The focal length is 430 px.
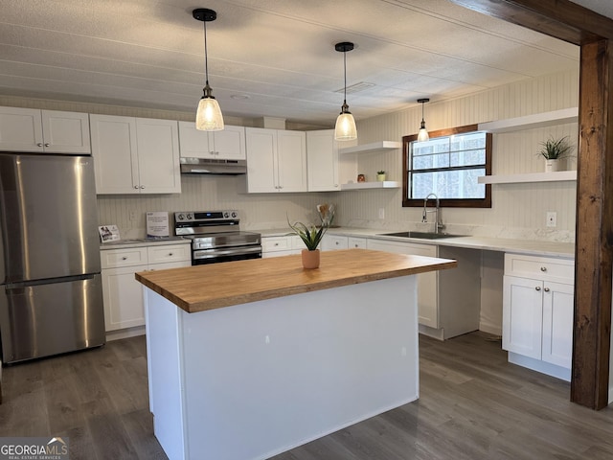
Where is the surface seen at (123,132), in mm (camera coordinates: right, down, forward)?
(-1766, -936, 4129)

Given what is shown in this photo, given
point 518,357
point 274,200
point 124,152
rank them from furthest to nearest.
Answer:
point 274,200 > point 124,152 > point 518,357

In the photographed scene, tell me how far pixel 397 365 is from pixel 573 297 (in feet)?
4.05

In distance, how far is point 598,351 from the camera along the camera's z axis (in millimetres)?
2502

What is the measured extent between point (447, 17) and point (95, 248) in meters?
3.28

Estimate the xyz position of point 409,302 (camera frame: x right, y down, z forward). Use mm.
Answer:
(646, 454, 2689)

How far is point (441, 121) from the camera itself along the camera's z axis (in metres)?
4.34

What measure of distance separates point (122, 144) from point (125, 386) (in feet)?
7.46

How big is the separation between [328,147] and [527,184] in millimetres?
2340

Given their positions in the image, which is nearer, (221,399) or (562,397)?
(221,399)

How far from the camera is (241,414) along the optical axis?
2086 mm

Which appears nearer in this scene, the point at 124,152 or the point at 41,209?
the point at 41,209

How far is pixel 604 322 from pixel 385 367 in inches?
51.7

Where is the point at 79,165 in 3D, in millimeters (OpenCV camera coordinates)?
(-1927, -550, 3648)

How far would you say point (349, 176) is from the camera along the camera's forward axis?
532 cm

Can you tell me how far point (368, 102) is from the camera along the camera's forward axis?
4332 millimetres

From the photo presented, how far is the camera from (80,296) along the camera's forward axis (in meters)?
3.73

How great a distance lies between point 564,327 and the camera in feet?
9.50

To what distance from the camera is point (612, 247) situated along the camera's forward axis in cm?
254

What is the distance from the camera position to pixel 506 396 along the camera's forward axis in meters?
2.75

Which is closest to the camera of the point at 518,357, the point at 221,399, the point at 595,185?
the point at 221,399

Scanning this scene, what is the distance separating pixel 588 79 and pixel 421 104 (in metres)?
2.08

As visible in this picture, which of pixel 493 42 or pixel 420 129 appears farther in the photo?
pixel 420 129
